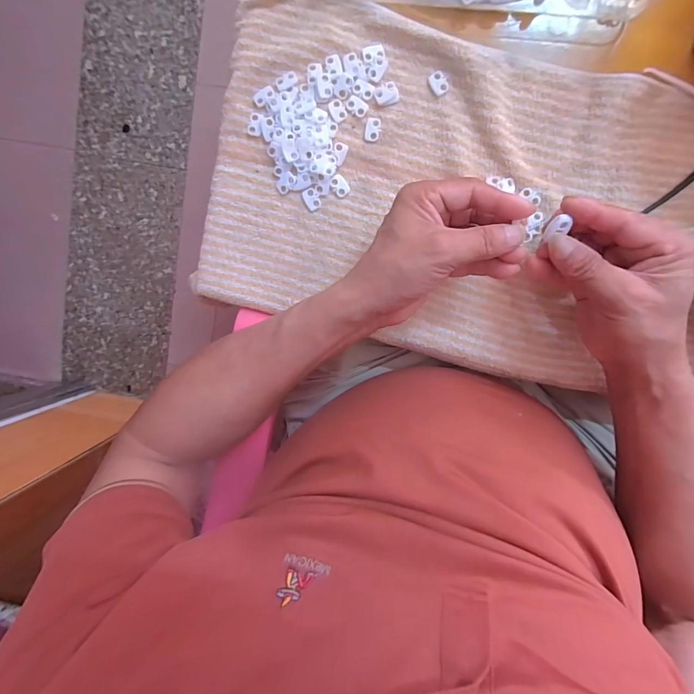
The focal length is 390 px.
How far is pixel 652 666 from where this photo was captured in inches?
8.94

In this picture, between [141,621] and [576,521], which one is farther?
[576,521]

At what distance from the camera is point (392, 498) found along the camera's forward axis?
0.858 feet

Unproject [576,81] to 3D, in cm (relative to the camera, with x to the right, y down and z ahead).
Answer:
(18.7, -21.6, 31.7)

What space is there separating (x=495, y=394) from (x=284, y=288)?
20.7cm

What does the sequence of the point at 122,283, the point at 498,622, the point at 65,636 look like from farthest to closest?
the point at 122,283, the point at 498,622, the point at 65,636

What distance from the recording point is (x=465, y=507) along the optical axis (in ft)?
0.852

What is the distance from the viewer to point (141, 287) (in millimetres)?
873

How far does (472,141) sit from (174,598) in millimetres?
386

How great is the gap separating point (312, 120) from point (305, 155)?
0.098ft

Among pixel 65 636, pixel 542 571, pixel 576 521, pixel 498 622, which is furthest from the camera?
pixel 576 521

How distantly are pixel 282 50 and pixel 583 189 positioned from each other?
279 mm

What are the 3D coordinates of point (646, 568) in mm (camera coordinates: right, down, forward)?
(246, 182, 326)

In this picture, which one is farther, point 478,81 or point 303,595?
point 478,81

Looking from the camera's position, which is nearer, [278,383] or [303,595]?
[303,595]

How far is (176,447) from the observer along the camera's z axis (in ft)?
1.034

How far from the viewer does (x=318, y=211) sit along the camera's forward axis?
0.343 metres

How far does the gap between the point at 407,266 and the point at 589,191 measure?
0.197 meters

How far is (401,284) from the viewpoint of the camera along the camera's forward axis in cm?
26.1

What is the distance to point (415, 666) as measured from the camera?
0.651ft

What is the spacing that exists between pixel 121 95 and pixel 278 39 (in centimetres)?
70.9

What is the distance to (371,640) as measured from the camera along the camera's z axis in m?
0.203

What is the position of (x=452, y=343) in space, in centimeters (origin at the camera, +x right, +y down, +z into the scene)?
(9.5, -0.3, 35.4)
